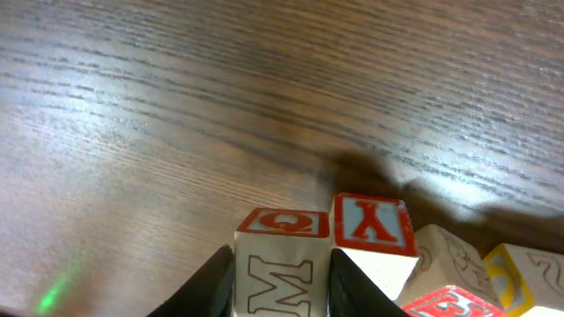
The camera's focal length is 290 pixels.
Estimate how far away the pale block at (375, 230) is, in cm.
10.8
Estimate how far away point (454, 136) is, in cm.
10.3
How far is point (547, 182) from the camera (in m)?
0.108
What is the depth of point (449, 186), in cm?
11.6
